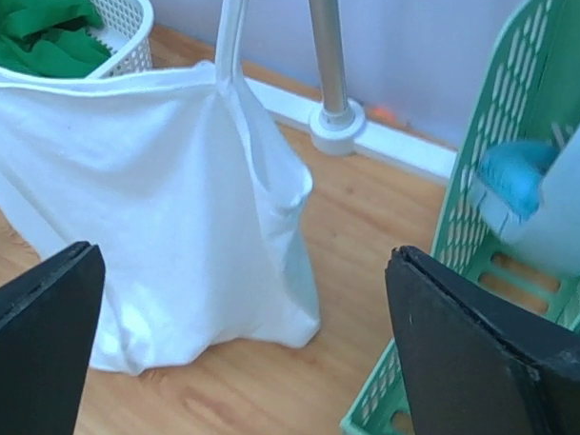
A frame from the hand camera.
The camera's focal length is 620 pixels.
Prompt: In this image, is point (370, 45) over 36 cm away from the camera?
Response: Yes

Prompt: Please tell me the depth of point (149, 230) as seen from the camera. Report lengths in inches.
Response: 16.4 in

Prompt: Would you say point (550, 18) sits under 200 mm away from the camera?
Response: No

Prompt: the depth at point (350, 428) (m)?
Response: 0.397 m

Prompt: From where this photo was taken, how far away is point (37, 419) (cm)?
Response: 10.7 cm

